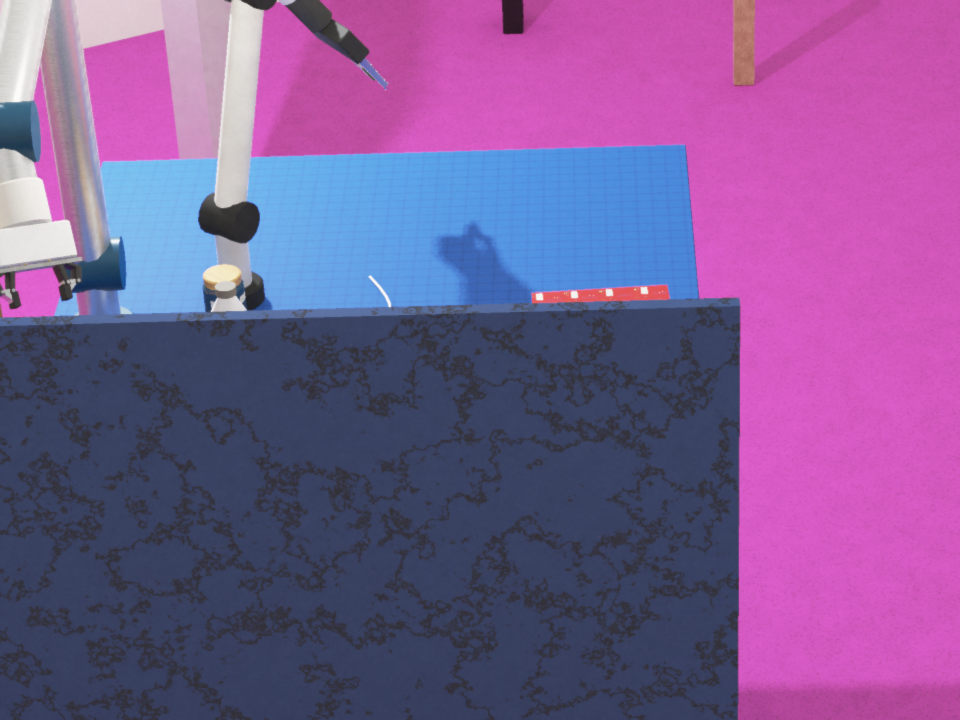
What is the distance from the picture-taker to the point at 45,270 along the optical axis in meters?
6.173

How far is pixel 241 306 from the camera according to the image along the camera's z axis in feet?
12.621

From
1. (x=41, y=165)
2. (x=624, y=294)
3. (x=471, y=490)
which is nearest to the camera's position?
(x=471, y=490)

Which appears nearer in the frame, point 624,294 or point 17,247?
point 17,247

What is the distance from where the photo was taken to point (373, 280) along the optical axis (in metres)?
4.170

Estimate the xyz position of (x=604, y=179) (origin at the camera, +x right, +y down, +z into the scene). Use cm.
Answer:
(20.8, -30.1, 443.3)

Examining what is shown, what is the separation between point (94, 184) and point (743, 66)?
3.202 meters

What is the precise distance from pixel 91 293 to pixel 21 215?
0.552 metres

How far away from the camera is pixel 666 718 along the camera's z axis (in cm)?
340.4

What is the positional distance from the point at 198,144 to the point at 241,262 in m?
1.548

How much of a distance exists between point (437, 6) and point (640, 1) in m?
0.560

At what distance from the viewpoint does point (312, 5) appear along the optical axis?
416.7 centimetres

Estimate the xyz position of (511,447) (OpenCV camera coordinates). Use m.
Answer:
(0.038, 0.105, 3.192)

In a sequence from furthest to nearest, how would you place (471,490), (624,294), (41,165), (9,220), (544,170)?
(41,165) → (544,170) → (624,294) → (9,220) → (471,490)

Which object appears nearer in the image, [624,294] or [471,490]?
[471,490]

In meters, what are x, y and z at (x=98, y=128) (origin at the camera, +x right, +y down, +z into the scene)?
(-0.975, -0.592, 6.794)

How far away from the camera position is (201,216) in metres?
4.056

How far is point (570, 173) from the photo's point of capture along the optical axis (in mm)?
4457

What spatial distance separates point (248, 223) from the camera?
4054 mm

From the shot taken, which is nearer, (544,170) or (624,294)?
(624,294)

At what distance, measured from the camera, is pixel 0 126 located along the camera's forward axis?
344.2 cm

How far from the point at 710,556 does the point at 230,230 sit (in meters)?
1.100

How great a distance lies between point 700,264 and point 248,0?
2.309 meters
